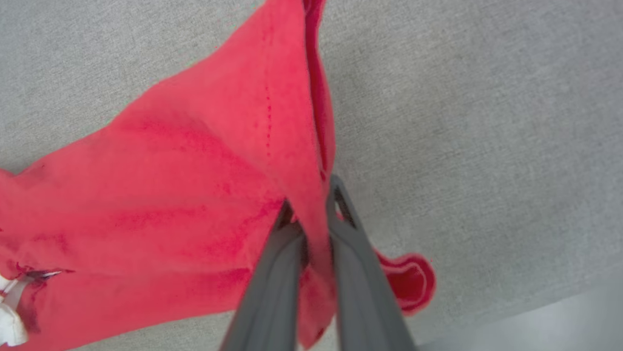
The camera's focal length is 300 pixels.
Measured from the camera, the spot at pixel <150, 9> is 213 mm away.
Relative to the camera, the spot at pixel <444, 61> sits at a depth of 177 mm.
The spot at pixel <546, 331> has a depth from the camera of 171 mm.
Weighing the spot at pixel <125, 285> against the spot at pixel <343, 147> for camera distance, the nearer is the spot at pixel <343, 147>.
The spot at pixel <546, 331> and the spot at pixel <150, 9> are 339 mm apart.
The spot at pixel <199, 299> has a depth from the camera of 207 mm.
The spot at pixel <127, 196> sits 193 mm from the camera.
